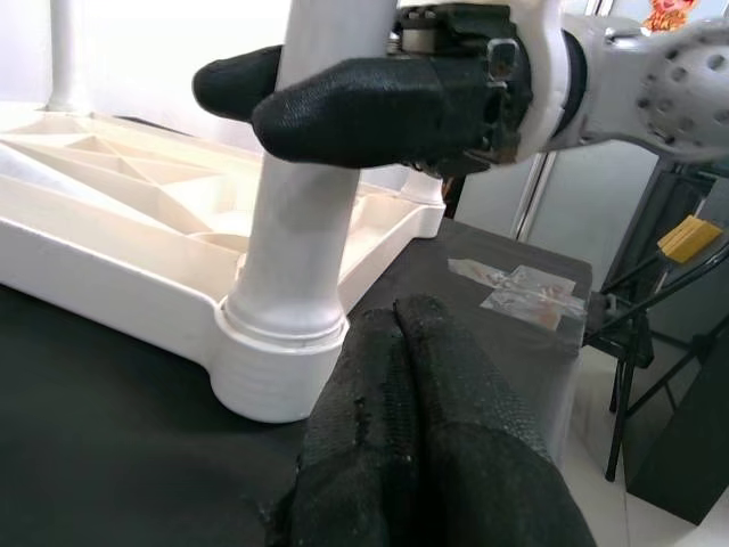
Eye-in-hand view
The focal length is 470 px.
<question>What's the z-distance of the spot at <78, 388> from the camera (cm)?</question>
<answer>Around 20.4 centimetres</answer>
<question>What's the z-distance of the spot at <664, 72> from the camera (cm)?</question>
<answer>Around 18.9 centimetres</answer>
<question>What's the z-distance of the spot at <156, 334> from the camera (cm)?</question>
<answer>Around 22.8 centimetres</answer>
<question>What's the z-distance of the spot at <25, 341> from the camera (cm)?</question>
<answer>Around 22.2 centimetres</answer>
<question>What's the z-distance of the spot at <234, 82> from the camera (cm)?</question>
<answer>Around 16.8 centimetres</answer>
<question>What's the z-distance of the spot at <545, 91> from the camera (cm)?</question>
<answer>Around 16.0 centimetres</answer>
